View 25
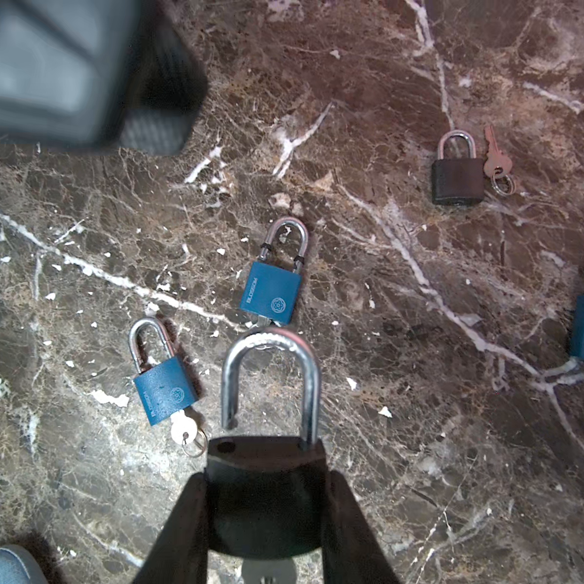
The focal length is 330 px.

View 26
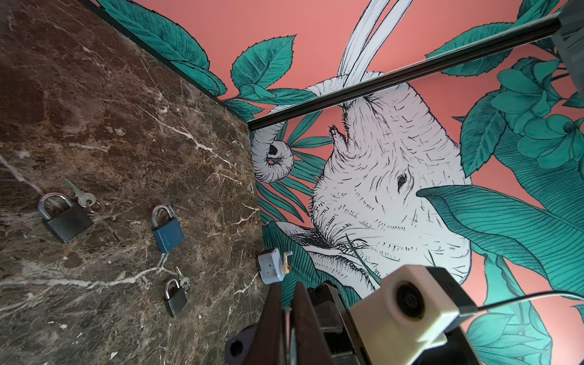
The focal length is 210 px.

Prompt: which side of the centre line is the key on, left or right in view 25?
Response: Right.

